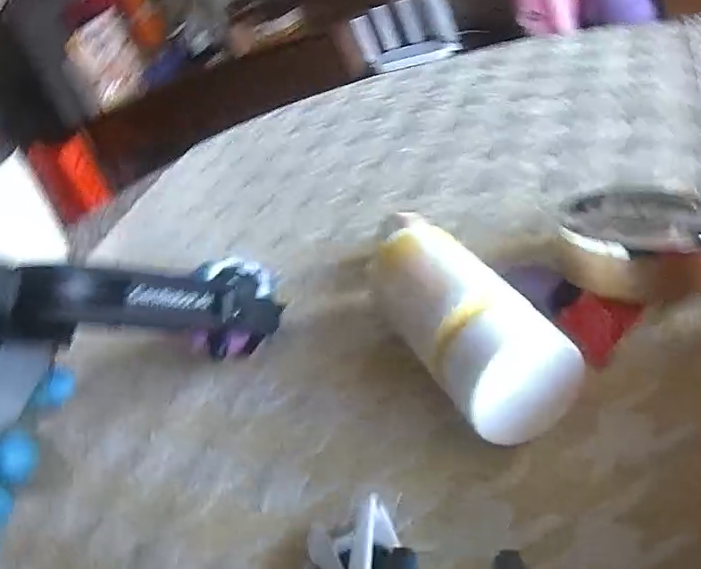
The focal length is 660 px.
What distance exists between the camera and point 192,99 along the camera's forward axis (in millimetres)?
2044

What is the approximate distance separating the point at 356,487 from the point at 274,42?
1780 mm

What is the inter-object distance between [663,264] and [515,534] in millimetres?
120

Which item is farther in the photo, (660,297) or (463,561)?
(660,297)

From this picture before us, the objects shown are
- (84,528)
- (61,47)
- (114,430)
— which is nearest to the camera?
(84,528)

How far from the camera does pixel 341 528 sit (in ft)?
0.757

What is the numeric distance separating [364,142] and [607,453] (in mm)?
367

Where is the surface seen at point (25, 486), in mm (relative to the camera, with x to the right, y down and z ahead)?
(-196, 108, 348)

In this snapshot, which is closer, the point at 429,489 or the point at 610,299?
the point at 429,489

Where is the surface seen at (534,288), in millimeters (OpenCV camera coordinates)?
(84, 1, 301)

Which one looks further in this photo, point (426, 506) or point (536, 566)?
point (426, 506)

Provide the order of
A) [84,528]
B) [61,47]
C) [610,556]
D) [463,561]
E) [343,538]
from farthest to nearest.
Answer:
[61,47] > [84,528] > [343,538] > [463,561] > [610,556]

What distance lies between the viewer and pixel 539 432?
0.227 metres

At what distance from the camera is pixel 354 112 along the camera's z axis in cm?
59.7

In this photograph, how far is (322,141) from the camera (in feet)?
1.854

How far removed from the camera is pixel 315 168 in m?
0.524

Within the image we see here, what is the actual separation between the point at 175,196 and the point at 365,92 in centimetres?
20.5

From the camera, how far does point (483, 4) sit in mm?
1780

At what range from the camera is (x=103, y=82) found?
87.42 inches

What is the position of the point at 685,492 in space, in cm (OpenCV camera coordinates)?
(10.7, 6.5, 18.7)

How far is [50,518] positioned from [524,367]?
0.848 feet

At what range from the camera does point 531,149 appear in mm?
417

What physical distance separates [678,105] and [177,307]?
0.344 meters
